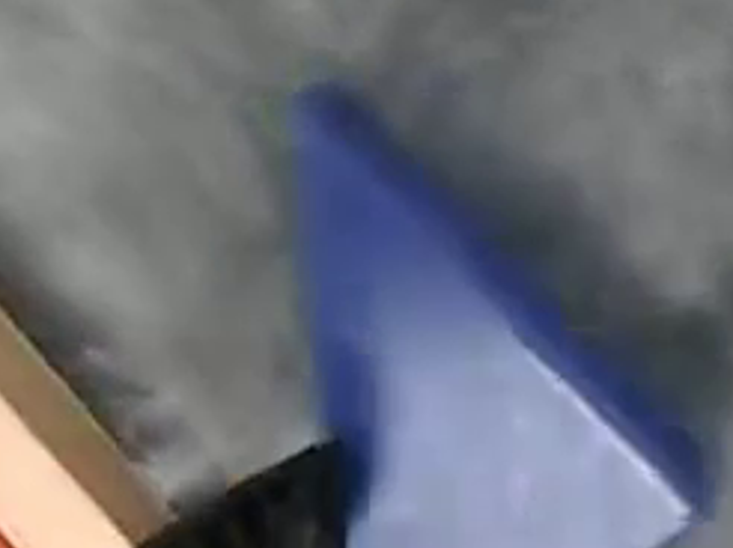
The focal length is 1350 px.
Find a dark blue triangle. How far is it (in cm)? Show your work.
Location: (463, 400)
Edge pixels: (324, 416), (645, 401)
Size in pixels = sqrt((645 - 324)^2 + (416 - 401)^2) = 321 px
True size: about 2.8 cm
Distance from the camera = focal length * true size / size in pixels = 1350 * 2.8 / 321 = 11.8 cm
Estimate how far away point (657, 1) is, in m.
0.111
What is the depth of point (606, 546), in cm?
11.8
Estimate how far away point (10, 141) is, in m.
0.121
